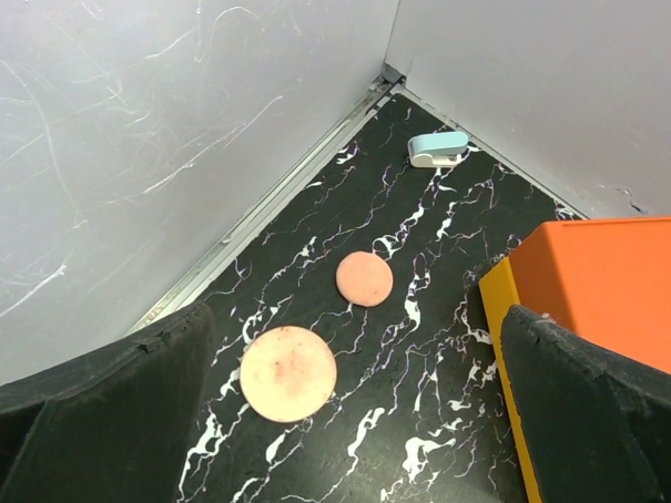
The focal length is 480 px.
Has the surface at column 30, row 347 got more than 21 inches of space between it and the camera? No.
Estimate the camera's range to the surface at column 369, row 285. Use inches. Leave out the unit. 19
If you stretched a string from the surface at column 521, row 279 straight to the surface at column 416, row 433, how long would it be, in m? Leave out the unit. 0.17
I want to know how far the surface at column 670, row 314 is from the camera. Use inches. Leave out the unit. 14
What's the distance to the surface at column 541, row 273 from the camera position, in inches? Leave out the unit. 15
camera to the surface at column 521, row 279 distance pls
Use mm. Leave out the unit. 420
